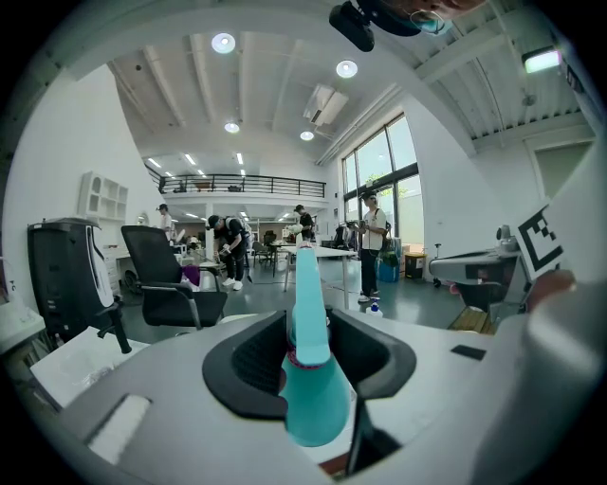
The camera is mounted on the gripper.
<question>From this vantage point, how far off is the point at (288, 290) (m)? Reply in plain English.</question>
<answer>2.24 metres.</answer>
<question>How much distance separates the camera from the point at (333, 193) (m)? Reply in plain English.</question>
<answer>Looks like 5.77 metres.</answer>
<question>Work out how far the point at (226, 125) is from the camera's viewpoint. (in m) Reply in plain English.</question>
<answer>Looks like 3.54 metres.</answer>
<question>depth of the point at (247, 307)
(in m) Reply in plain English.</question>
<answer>Around 1.62 metres.</answer>
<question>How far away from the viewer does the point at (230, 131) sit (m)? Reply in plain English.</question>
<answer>3.77 metres from the camera.</answer>
